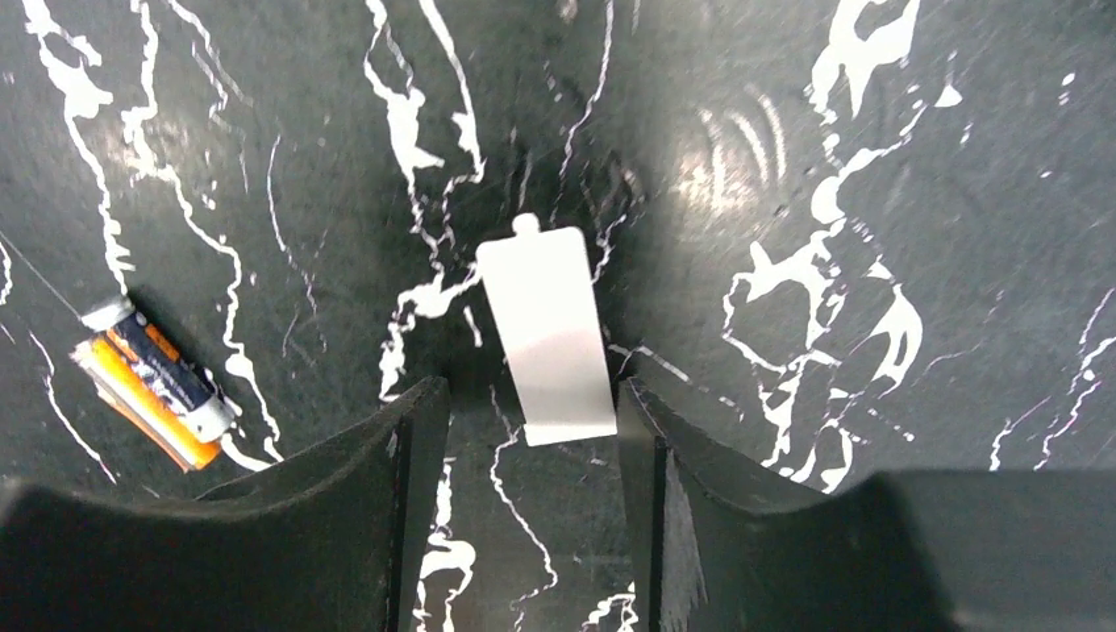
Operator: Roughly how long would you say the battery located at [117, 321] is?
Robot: 0.042 m.
